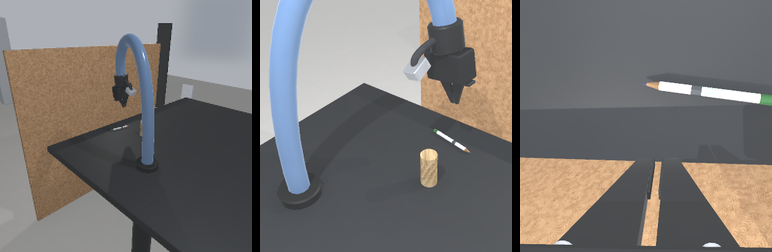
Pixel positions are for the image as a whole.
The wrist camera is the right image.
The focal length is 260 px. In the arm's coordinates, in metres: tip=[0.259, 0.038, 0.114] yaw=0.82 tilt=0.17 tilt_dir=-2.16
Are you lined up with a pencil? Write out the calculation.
Pencil: pixel (713, 92)
Where the gripper would land: (692, 75)
Error right in the picture ≈ 0.020 m
Error up in the picture ≈ -0.011 m
Picture right, in the arm's axes = (cos(yaw), sin(yaw)) = (cos(0.82), sin(0.82)) = (0.682, 0.731)
Picture up, in the arm's axes = (-sin(yaw), cos(yaw)) = (-0.731, 0.682)
Move = error right × picture right + error up × picture up = 0.020 × (0.682, 0.731) + (-0.011) × (-0.731, 0.682) = (0.022, 0.007) m
Goal = tip + move = (0.259, 0.038) + (0.022, 0.007) = (0.281, 0.045) m
Distance to move = √(0.022² + 0.007²) = 0.023 m
Lined up (within 0.02 m)? 0.023 ≥ 0.02, so no
